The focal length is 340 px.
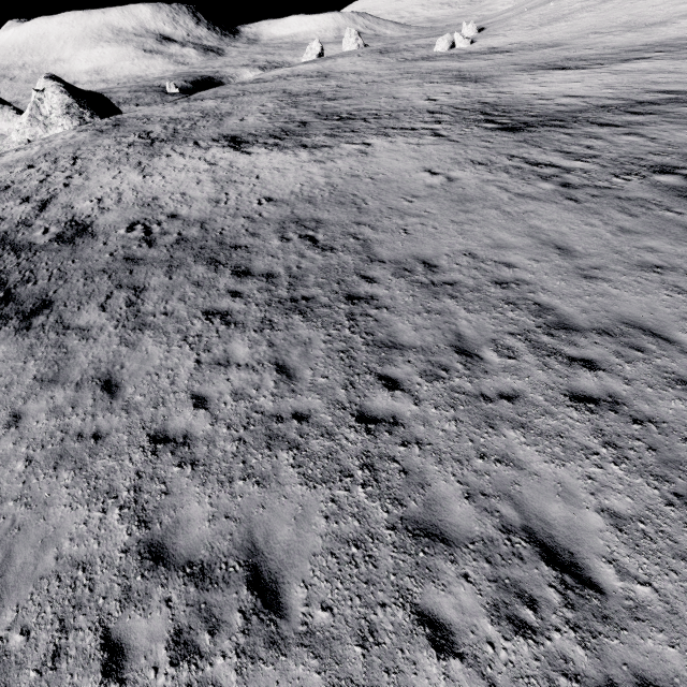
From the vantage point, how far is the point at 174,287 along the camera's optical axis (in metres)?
11.1

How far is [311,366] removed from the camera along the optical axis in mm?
7879

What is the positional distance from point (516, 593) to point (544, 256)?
920 centimetres

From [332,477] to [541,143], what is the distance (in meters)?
21.6

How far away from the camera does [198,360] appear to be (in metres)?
8.41

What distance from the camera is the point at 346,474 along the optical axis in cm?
588

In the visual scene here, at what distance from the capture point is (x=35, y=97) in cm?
4206

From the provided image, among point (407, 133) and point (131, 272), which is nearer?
point (131, 272)

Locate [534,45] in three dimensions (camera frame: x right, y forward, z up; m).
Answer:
(28.24, 50.91, 44.15)

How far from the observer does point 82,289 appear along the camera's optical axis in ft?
38.1

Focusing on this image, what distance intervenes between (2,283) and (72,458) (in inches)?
400

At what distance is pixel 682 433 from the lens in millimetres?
5863

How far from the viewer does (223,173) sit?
2047 cm

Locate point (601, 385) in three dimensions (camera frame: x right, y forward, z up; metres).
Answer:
(5.06, 6.73, -0.83)

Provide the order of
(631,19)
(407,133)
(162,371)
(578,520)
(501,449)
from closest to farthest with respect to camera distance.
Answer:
1. (578,520)
2. (501,449)
3. (162,371)
4. (407,133)
5. (631,19)

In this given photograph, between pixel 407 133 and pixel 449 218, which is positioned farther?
pixel 407 133

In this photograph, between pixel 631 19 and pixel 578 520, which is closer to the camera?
pixel 578 520

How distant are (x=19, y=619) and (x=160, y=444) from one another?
2834 millimetres

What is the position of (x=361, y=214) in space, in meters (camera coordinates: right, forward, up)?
(0.72, 14.05, 5.29)

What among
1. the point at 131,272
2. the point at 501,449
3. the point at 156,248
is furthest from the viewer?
the point at 156,248

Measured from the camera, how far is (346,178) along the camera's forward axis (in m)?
17.6

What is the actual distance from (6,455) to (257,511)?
18.0ft

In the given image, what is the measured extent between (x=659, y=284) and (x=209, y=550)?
1177 cm
